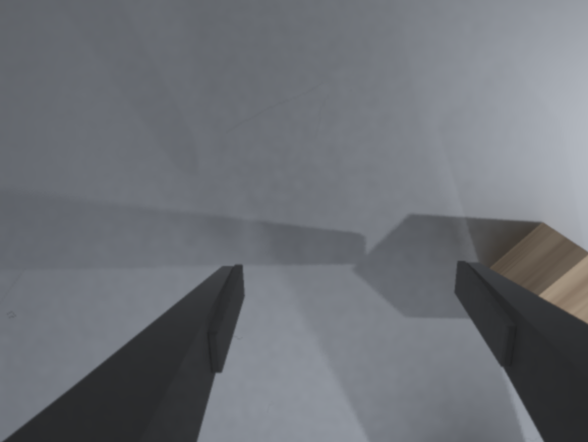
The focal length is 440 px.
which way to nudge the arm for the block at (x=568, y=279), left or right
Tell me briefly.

right

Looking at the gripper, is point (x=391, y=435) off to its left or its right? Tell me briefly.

Looks like right.

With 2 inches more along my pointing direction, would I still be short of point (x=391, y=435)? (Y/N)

N.

